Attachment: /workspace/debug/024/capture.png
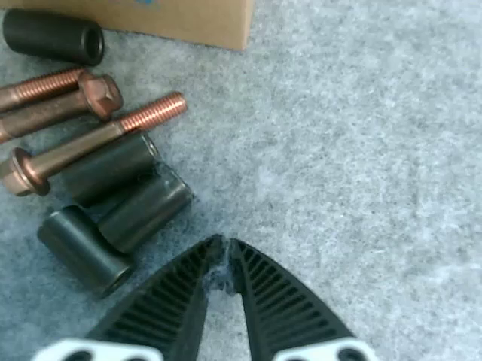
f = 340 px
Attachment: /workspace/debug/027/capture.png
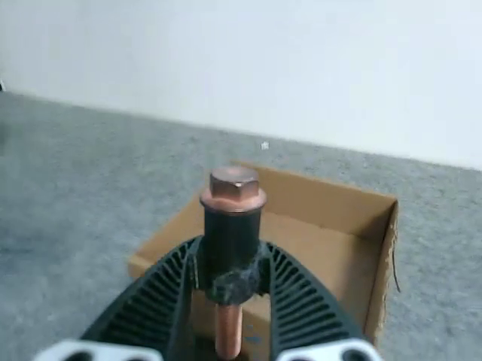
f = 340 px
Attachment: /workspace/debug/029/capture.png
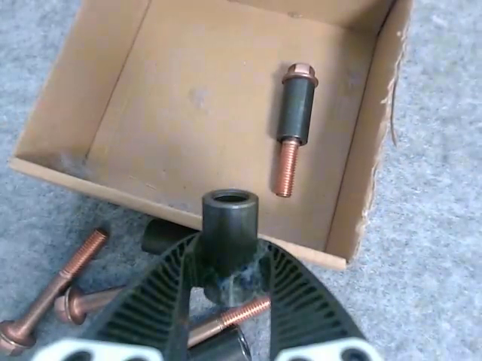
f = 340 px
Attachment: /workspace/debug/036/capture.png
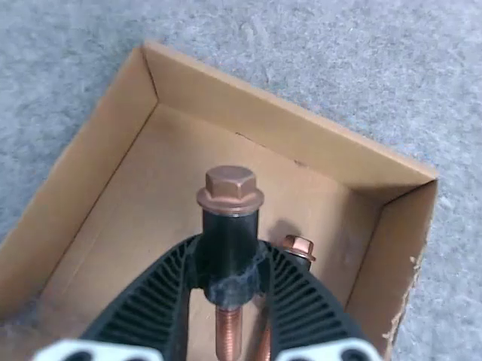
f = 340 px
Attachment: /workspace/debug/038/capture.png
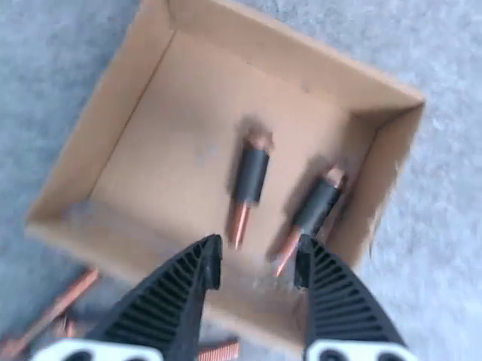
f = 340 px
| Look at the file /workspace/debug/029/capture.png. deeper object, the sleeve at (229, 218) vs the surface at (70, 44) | surface at (70, 44) |
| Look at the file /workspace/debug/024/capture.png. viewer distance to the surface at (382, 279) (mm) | 138 |
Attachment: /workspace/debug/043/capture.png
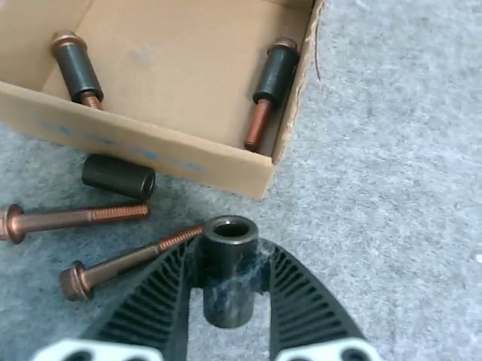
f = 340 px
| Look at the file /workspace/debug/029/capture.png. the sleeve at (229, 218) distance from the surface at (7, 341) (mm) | 153 |
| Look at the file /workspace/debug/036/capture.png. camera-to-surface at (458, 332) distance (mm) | 188 |
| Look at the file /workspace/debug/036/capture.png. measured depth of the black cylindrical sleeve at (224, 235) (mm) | 106 |
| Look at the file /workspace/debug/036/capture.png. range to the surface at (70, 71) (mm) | 217 |
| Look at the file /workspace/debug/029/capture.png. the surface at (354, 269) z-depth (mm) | 184 |
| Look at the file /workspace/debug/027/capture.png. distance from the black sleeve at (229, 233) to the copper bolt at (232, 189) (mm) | 14 |
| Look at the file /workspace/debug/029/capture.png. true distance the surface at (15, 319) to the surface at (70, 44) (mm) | 151 |
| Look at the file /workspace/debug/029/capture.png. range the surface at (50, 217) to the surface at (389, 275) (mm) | 194 |
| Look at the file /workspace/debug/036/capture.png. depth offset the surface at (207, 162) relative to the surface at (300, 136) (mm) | 27 |
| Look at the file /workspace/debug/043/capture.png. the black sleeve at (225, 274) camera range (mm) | 111 |
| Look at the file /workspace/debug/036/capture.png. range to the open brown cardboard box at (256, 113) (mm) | 176 |
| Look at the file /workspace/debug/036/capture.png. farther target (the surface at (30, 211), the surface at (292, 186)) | surface at (292, 186) |
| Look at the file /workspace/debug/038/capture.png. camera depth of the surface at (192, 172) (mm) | 218 |
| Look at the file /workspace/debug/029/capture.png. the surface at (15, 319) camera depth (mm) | 187 |
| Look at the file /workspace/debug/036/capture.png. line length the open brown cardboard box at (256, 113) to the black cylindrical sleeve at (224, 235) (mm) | 88 |
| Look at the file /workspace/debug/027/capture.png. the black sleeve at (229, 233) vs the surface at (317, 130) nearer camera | black sleeve at (229, 233) |
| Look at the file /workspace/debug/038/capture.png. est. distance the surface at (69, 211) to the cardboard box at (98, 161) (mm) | 34 |
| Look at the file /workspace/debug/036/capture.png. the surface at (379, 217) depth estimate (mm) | 201 |
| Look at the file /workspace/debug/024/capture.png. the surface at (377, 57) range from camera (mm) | 152 |
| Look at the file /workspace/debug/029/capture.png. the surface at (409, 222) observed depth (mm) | 188 |
